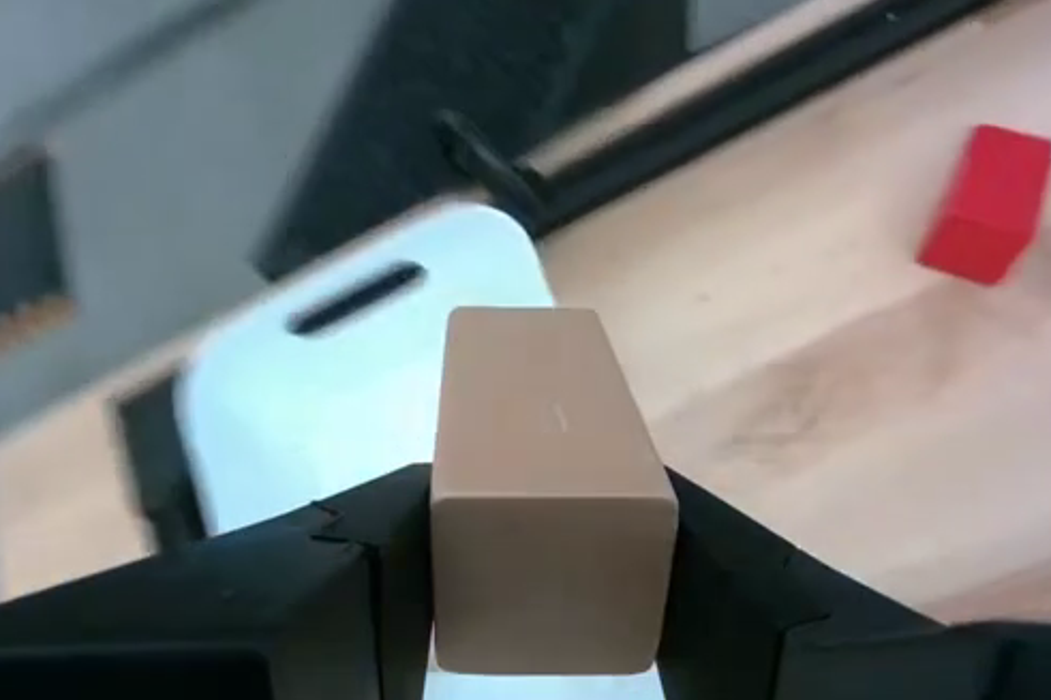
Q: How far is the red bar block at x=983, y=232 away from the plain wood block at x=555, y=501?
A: 25.6 centimetres
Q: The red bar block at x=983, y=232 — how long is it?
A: 6.3 centimetres
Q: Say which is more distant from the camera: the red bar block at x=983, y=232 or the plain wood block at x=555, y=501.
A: the red bar block
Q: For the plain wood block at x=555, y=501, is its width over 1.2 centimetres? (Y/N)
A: Y
